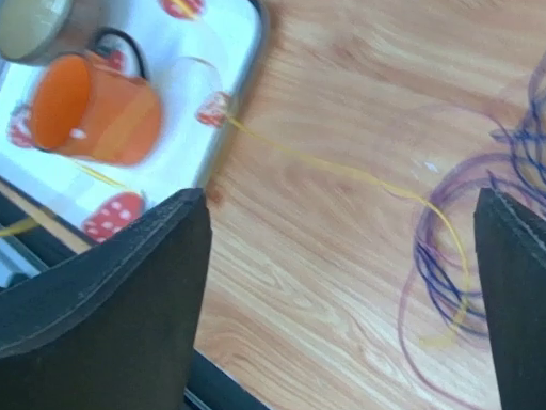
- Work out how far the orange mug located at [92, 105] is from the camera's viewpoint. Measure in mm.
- About 567 mm from the camera.
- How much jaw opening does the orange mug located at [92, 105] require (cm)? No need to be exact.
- About 12 cm, judging by the image.
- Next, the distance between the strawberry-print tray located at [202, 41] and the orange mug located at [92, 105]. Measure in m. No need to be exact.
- approx 0.12 m
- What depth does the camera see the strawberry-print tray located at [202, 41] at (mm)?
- Depth: 644 mm.
